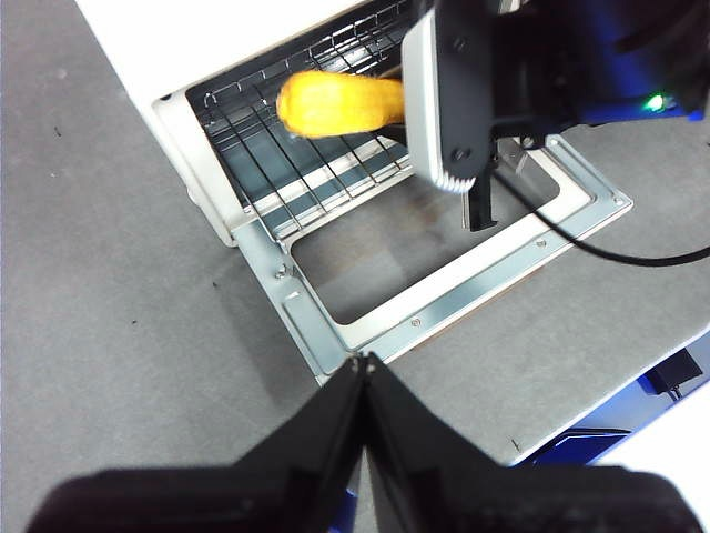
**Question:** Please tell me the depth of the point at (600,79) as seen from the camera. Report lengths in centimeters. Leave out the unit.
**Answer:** 19.4

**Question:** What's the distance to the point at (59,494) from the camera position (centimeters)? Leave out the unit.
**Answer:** 5.5

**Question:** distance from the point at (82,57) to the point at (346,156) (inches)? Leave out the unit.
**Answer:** 14.3

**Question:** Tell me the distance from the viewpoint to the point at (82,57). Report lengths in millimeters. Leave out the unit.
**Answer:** 570

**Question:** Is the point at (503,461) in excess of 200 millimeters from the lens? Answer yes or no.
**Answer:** Yes

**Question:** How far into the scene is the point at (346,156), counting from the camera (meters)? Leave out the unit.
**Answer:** 0.428

